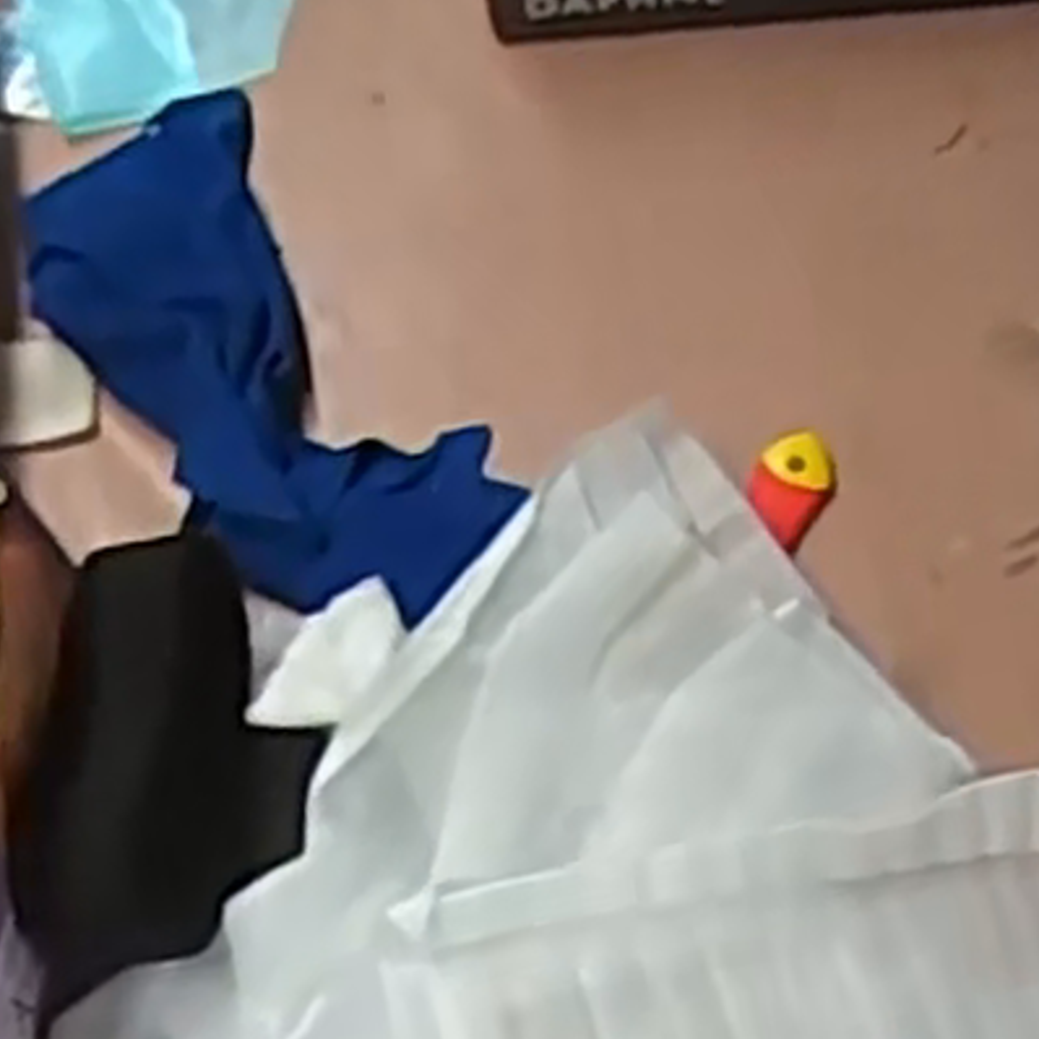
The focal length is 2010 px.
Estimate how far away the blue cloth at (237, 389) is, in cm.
68.9
